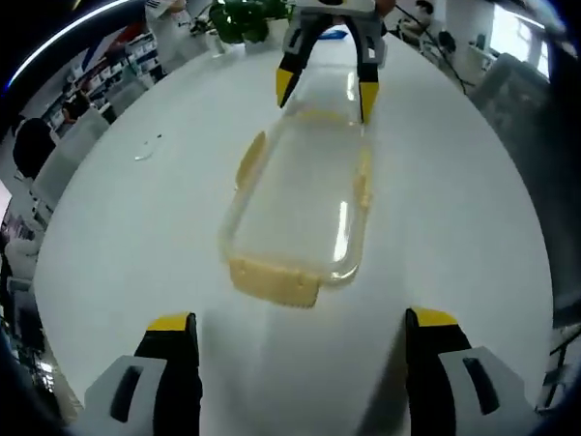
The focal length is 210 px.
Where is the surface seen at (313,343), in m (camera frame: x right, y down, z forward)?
(0.014, 0.082, 0.115)

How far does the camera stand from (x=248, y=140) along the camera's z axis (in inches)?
9.11

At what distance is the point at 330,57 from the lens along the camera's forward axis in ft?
1.29

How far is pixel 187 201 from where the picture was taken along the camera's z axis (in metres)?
0.20

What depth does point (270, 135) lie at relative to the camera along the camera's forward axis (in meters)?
0.23

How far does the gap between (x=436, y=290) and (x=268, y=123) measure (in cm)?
25.8

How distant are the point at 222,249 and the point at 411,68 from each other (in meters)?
0.56

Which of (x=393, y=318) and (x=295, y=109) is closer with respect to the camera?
(x=393, y=318)

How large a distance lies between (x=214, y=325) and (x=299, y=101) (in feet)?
0.97

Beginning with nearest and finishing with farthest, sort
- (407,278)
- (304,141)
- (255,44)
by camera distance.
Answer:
(407,278), (304,141), (255,44)

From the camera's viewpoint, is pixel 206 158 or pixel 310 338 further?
pixel 206 158

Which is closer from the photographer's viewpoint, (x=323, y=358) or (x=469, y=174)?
(x=323, y=358)

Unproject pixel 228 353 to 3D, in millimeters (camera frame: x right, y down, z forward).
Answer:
(-45, 96, 118)

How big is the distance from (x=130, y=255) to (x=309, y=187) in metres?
0.21

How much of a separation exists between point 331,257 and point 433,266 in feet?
0.27

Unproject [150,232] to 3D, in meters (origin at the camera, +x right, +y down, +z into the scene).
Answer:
(-0.155, 0.016, 0.187)

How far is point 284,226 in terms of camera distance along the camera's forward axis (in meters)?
0.16

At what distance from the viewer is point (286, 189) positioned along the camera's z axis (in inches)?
7.07

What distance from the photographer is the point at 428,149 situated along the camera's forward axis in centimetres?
18.4

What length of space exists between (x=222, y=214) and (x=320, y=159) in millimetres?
107

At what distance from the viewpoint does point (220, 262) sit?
15.6 centimetres

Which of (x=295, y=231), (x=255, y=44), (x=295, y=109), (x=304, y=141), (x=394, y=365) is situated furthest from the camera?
(x=255, y=44)

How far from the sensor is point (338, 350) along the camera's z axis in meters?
0.11
